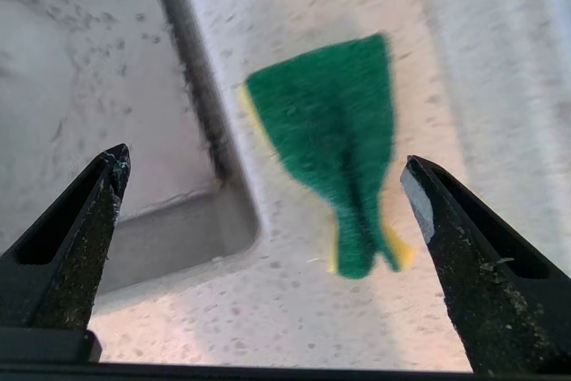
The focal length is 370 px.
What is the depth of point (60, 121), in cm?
36.3
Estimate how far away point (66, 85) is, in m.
0.361
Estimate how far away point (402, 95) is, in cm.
16.6
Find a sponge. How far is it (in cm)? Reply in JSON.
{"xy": [331, 137], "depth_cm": 14.8}
